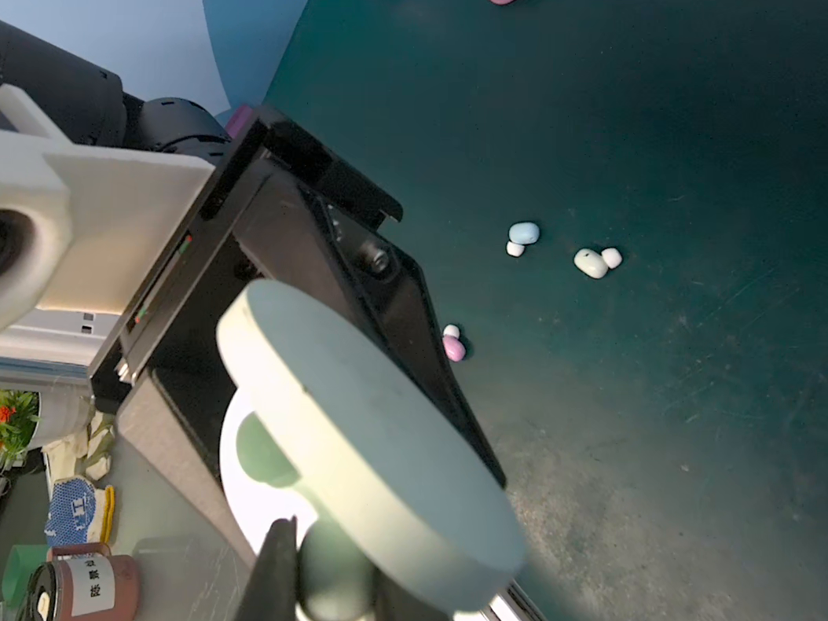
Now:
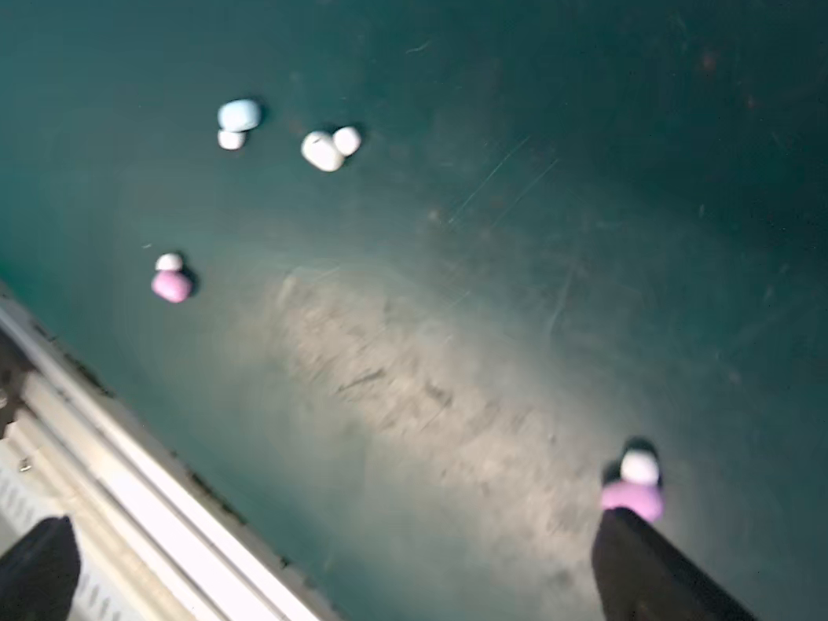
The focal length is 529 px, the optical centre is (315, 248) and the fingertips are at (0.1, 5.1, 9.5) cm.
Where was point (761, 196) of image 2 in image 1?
out of view
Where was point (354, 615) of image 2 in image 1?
out of view
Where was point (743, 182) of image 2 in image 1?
out of view
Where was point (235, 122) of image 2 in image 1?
[520, 237]
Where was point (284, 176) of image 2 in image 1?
[554, 279]
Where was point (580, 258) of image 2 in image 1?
[820, 366]
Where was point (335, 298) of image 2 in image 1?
[589, 375]
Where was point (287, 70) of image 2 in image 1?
[564, 205]
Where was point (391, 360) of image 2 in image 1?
[636, 430]
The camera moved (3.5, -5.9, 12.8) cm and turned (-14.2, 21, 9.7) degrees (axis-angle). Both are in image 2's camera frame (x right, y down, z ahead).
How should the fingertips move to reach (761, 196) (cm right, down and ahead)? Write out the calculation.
Match in image 1: out of view, so can't triangulate
Estimated depth ≈ 18.8 cm
Right of the camera ≈ 15.9 cm
Down from the camera ≈ -1.7 cm
Offset = (right, down, depth) − fingertips = (15.9, -1.7, 18.8) − (0.1, 5.1, 9.5) = (15.8, -6.8, 9.3) cm
Between the fingers? no
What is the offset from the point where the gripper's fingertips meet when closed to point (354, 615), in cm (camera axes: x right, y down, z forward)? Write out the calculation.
Match in image 1: out of view, so can't triangulate
Estimated depth ≈ 27.0 cm
Right of the camera ≈ 2.0 cm
Down from the camera ≈ 17.5 cm
Offset = (right, down, depth) − fingertips = (2.0, 17.5, 27.0) − (0.1, 5.1, 9.5) = (1.9, 12.4, 17.5) cm
Between the fingers? no
